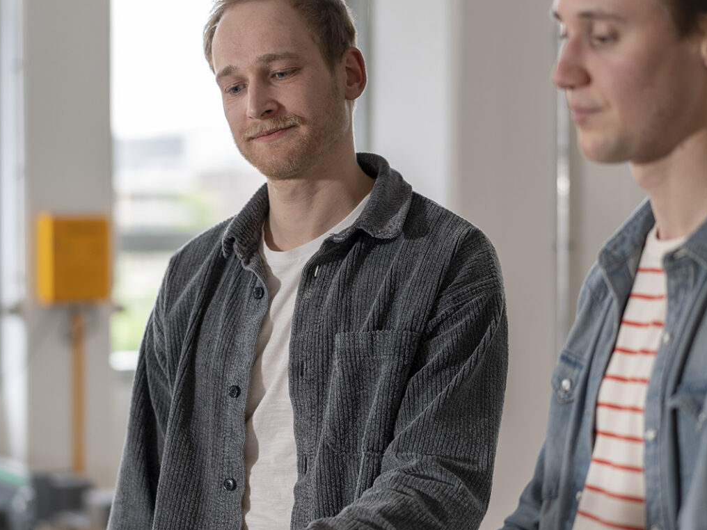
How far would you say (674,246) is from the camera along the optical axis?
1.29 meters

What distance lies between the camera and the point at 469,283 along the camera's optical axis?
1847mm

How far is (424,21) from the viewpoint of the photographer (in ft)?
14.9

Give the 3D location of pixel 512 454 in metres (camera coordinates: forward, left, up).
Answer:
(4.55, -0.53, -0.63)

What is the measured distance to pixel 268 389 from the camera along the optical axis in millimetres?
1923

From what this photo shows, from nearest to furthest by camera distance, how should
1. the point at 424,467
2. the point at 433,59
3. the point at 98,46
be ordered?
1. the point at 424,467
2. the point at 433,59
3. the point at 98,46

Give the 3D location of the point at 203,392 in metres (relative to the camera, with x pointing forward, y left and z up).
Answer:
(1.97, 0.22, -0.18)

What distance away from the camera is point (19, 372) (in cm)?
568

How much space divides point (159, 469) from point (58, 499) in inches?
127

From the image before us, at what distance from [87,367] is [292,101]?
3996 mm

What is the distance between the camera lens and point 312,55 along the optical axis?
195 cm

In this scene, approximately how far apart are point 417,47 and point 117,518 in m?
2.80

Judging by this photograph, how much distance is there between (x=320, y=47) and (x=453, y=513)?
691mm

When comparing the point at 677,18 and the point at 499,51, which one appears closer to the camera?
the point at 677,18

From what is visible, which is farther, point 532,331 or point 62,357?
point 62,357

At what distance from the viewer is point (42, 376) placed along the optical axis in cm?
564

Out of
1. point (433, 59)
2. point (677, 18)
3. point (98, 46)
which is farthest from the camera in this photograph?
point (98, 46)

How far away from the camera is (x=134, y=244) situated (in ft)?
20.2

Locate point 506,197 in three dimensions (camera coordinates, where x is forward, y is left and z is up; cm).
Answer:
(454, -51, 22)

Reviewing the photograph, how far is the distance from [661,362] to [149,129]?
512cm

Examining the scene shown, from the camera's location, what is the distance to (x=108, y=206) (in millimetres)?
5708

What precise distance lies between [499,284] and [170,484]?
0.55m

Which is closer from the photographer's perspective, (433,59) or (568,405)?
(568,405)
